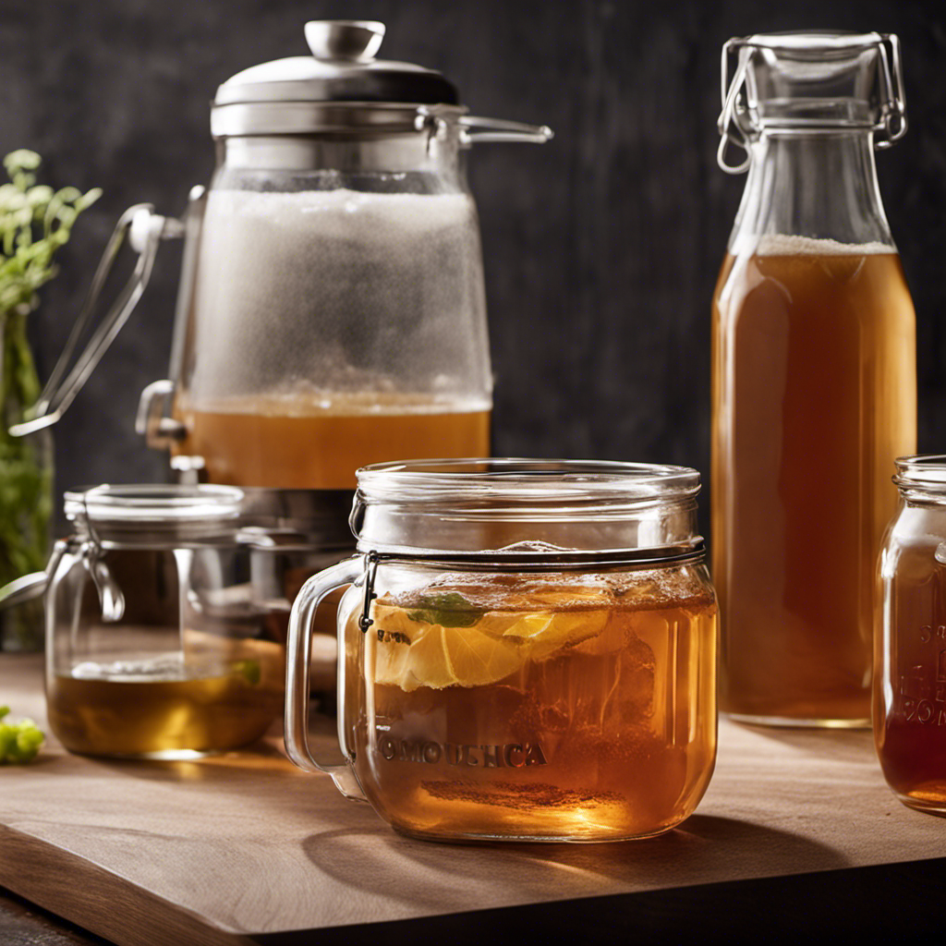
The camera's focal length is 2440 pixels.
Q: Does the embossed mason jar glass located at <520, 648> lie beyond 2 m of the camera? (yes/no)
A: No
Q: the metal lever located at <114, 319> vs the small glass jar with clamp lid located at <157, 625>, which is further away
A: metal lever
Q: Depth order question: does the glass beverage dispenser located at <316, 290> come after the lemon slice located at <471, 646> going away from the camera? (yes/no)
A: Yes
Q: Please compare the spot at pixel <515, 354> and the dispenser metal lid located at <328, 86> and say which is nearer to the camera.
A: dispenser metal lid located at <328, 86>
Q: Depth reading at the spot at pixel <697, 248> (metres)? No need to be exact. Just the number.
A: 1.15
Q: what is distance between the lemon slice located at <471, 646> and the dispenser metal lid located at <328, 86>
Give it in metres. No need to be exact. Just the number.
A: 0.27
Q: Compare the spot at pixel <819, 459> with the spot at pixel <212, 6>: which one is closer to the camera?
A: spot at pixel <819, 459>
